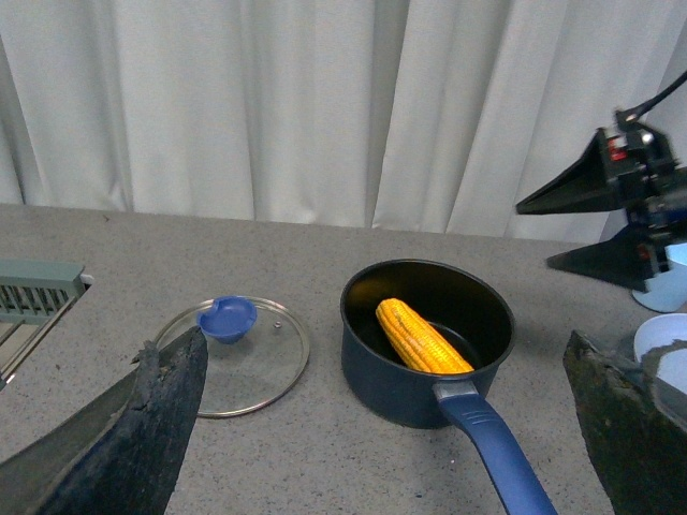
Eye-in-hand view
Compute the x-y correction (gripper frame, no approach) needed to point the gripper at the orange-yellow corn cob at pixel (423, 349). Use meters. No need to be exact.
0.07 to the right, 0.21 down
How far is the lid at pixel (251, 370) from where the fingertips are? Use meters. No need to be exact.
0.37
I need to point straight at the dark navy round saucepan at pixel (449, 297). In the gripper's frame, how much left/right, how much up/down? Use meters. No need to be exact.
0.11 to the right, 0.21 down
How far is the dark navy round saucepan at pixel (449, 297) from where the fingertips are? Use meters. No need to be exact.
0.40
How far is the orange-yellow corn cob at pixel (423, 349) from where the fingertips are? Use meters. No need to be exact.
0.32
